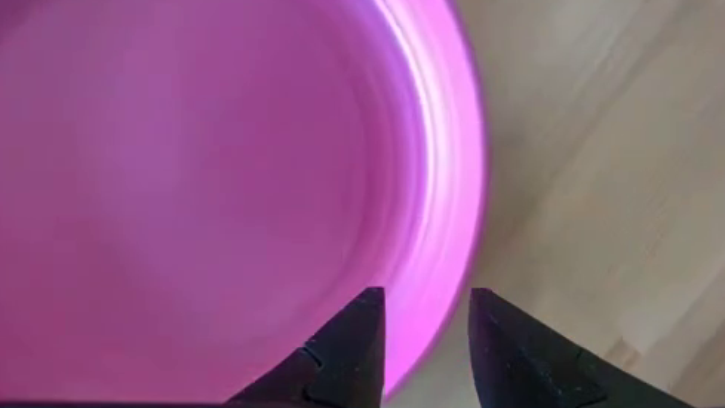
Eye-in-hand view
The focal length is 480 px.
**For the fingers to point straight at the magenta plate near (199, 138), how much horizontal and vertical travel is needed? Tell me briefly.**
2.8 inches left and 1.2 inches up in the tool frame.

**How far does the arm still need to advance before the fingertips are even with the magenta plate near (199, 138)? Tell me briefly.**
About 2.3 inches, forward only.

